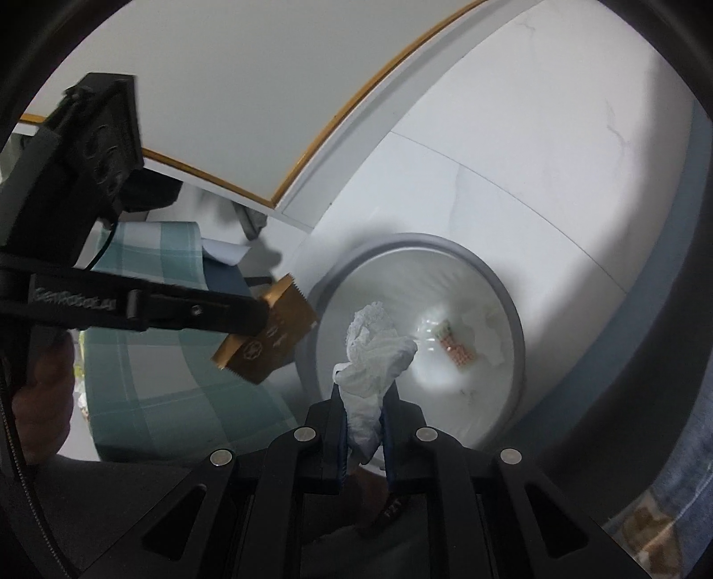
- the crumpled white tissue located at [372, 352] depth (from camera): 109mm
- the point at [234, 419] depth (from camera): 251mm
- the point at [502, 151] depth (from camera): 393mm
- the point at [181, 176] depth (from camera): 333mm
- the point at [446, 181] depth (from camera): 450mm
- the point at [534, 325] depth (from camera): 358mm
